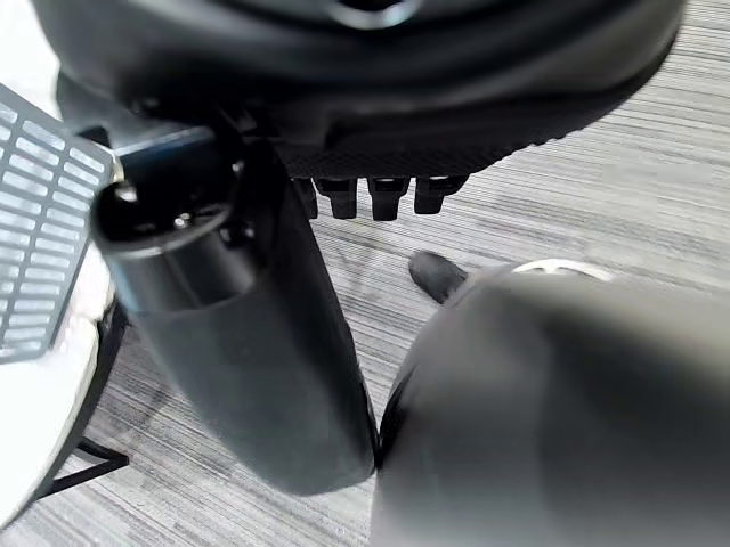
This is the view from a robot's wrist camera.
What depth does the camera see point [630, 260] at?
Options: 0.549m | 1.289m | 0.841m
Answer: 0.549m
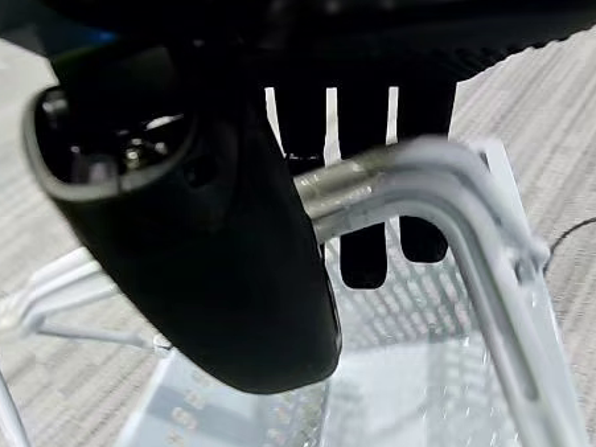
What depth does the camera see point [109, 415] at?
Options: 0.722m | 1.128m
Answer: 0.722m
